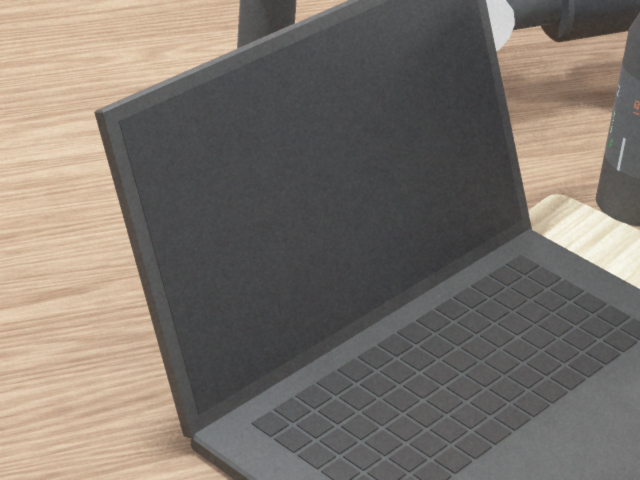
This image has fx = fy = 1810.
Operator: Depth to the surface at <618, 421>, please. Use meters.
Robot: 1.11 metres.
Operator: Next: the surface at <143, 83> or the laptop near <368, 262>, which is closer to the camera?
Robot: The laptop near <368, 262>.
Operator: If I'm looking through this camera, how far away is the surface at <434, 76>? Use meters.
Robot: 1.19 metres.
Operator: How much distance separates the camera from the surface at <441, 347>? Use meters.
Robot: 1.15 metres.
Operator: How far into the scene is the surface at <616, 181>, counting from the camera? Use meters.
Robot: 1.30 metres.
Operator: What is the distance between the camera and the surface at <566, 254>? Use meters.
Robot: 1.25 metres.
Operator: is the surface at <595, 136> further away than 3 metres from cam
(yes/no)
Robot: No.
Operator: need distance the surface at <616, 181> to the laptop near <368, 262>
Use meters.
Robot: 0.23 metres.
